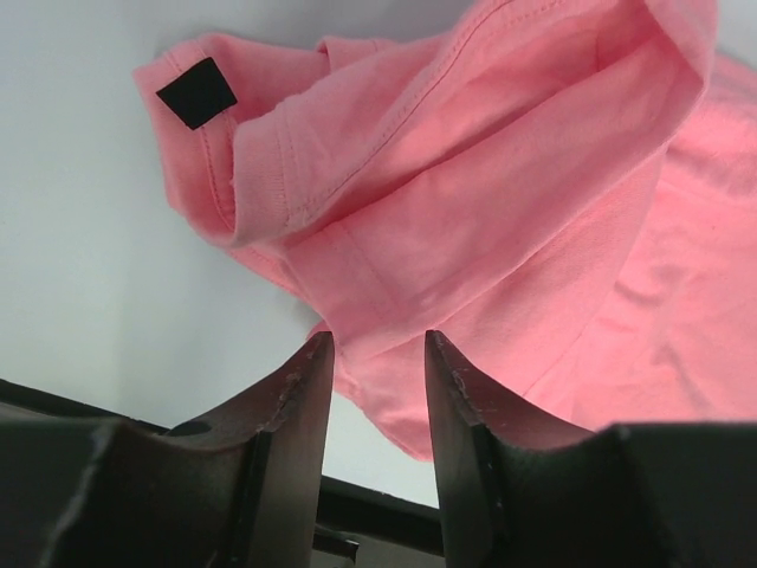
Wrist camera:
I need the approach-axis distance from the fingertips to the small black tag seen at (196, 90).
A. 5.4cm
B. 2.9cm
A
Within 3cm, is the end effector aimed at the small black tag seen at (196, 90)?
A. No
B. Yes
A
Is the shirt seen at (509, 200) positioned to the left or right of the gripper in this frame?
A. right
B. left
A
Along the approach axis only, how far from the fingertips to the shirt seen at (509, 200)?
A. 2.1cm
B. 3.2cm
B
